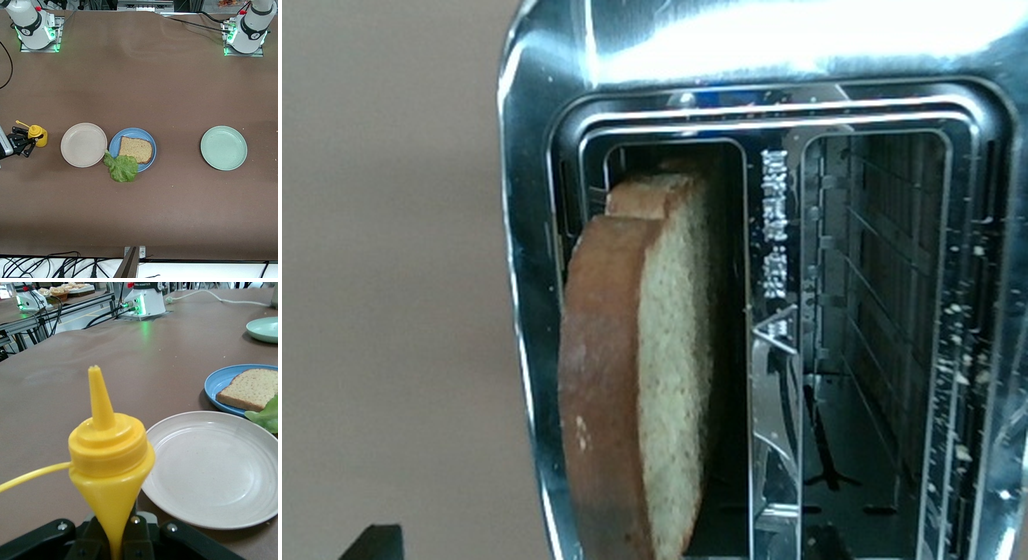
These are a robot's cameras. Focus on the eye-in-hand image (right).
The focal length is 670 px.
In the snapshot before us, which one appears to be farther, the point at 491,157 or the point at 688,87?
the point at 491,157

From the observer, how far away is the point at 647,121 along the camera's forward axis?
0.171 metres

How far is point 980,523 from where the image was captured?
0.658ft

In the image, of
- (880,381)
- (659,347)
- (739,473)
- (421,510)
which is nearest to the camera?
(659,347)

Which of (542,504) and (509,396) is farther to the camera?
(509,396)

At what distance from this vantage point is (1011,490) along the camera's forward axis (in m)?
0.198

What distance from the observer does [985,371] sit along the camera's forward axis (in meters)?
0.185

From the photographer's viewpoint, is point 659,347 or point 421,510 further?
point 421,510

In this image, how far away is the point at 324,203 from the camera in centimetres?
37.8

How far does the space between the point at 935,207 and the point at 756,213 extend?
0.158 ft

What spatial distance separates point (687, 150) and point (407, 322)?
0.270m

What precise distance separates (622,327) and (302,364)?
0.340 metres

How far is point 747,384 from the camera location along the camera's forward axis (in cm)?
19.4

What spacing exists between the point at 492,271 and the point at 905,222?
9.51 inches

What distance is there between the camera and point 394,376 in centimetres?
40.7

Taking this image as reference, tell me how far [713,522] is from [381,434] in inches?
11.15

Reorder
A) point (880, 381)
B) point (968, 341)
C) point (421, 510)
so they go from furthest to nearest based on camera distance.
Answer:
point (421, 510) → point (880, 381) → point (968, 341)

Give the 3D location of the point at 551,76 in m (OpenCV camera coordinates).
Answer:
(-0.026, -0.051, 0.169)

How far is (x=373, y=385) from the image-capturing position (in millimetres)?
410

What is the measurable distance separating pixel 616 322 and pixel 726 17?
78 millimetres

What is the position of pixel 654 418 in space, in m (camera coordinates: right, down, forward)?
(0.000, 0.032, 0.157)

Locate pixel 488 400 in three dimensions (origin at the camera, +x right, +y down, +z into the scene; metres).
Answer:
(-0.100, 0.073, 0.406)

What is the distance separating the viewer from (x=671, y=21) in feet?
0.533
